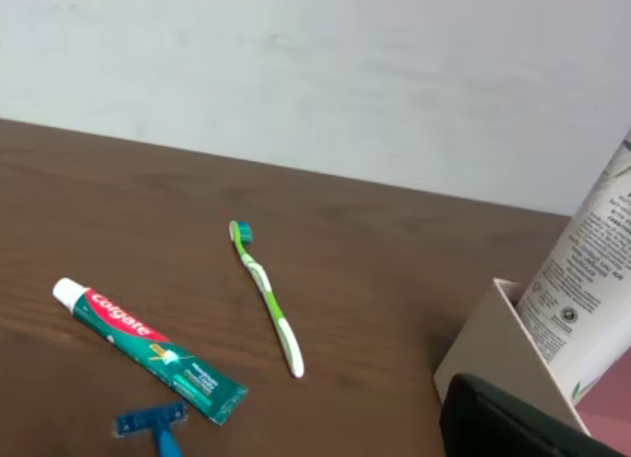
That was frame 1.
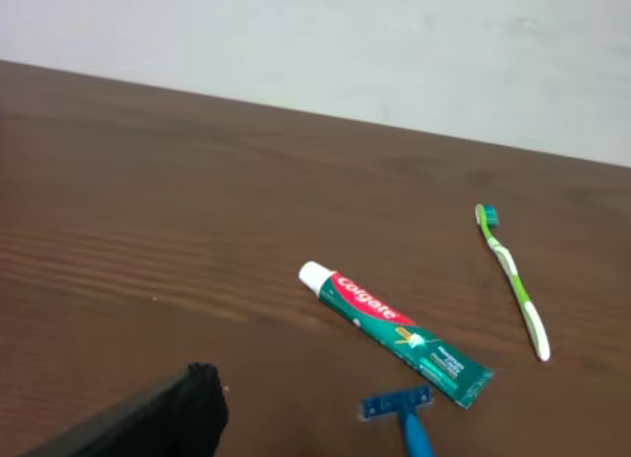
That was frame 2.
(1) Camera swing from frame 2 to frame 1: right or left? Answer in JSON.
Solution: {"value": "right"}
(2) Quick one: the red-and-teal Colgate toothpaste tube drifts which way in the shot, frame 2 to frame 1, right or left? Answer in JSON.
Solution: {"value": "left"}
